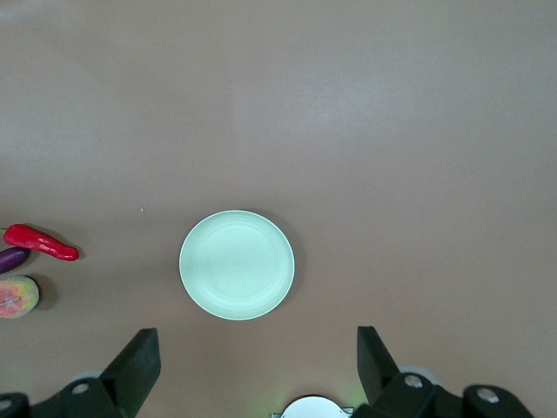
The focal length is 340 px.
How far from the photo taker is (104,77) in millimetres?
622

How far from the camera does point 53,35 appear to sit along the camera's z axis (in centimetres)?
61.1

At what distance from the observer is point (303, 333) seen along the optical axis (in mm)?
703

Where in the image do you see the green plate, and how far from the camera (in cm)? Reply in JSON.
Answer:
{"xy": [238, 265], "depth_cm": 67.1}

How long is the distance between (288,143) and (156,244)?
33.0 centimetres

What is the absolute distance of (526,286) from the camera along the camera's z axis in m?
0.679

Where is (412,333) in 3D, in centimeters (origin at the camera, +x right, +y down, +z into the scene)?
(27.7, 25.7, 70.1)

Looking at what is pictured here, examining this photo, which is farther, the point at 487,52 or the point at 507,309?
the point at 507,309

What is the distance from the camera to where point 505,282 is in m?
0.679

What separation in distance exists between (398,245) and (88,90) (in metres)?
0.664

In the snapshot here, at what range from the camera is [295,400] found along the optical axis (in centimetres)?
73.2

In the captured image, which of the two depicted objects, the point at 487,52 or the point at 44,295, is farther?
the point at 44,295

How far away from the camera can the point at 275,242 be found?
2.160 ft

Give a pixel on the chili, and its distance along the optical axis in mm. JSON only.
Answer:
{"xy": [40, 243], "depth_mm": 646}

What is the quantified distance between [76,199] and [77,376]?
39.2 centimetres

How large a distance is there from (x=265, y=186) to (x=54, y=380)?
63.1cm

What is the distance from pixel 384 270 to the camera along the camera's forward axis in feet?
2.223

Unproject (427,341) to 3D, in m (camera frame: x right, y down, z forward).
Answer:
(0.310, 0.276, 0.704)

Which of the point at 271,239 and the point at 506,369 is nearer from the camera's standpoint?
the point at 271,239
